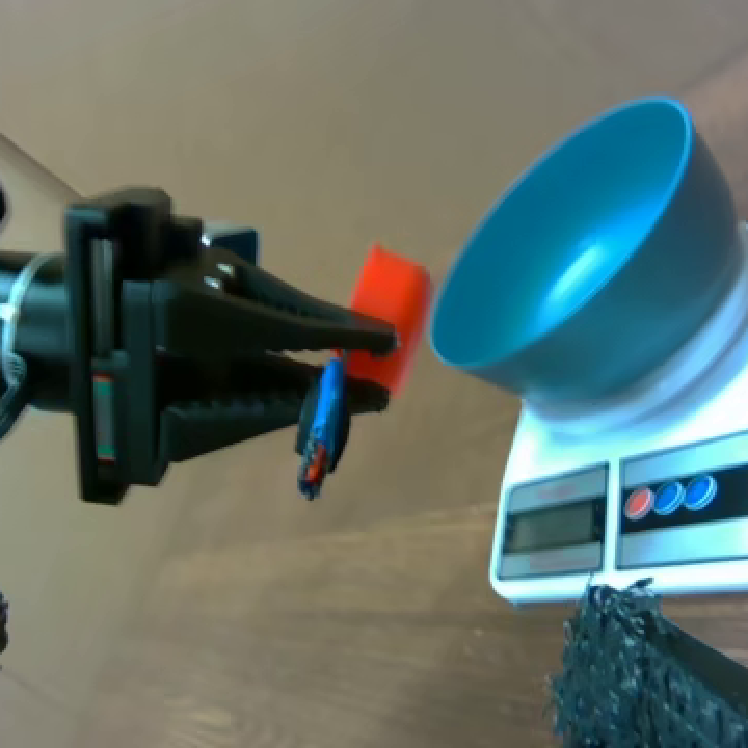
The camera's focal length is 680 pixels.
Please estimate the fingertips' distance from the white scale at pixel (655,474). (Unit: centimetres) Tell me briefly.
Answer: About 26.6 cm from the white scale.
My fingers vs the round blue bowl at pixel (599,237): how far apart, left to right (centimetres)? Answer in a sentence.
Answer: I'd say 18.4 cm right.
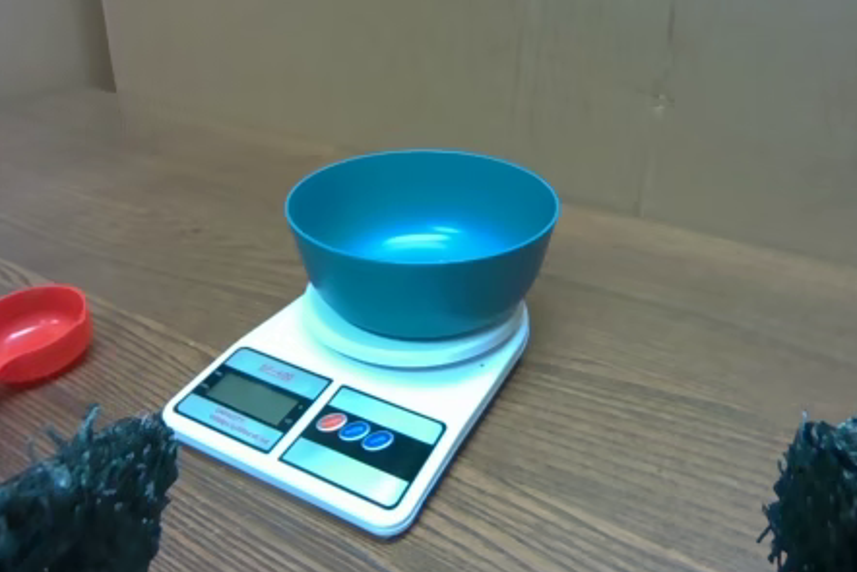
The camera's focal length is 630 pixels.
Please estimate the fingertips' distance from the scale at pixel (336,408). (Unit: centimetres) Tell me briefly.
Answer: About 26.4 cm from the scale.
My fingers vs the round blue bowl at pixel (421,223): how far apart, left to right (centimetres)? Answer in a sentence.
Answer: I'd say 4.8 cm left.
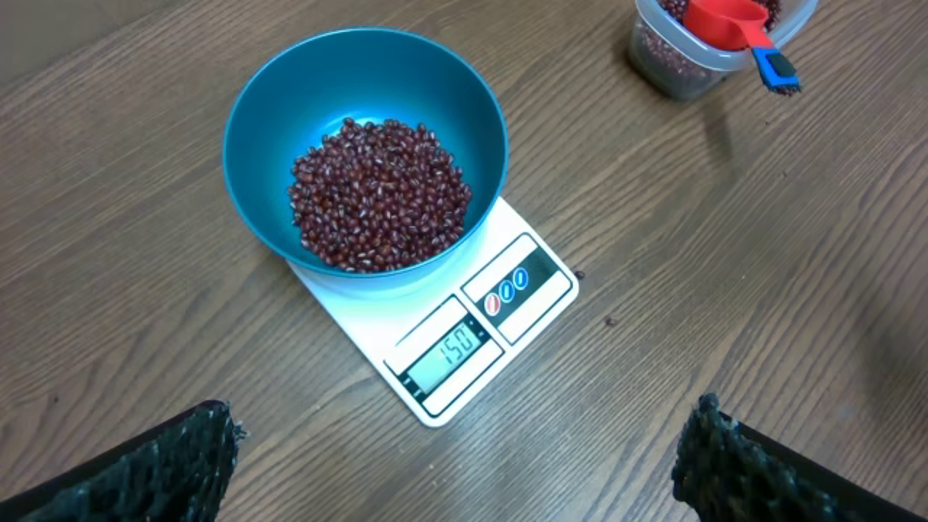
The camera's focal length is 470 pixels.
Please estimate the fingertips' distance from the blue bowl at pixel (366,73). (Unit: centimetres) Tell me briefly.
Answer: About 29.2 cm from the blue bowl.
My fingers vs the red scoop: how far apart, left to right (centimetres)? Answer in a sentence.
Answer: I'd say 21.1 cm right.
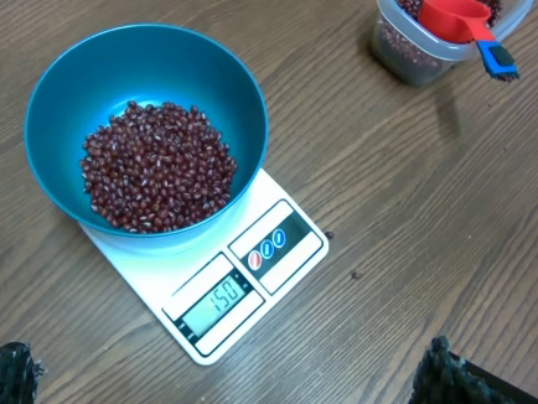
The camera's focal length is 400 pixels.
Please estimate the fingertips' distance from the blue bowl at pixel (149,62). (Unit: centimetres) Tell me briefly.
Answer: About 29.2 cm from the blue bowl.
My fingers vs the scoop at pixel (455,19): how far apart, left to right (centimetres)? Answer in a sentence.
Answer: I'd say 21.1 cm right.
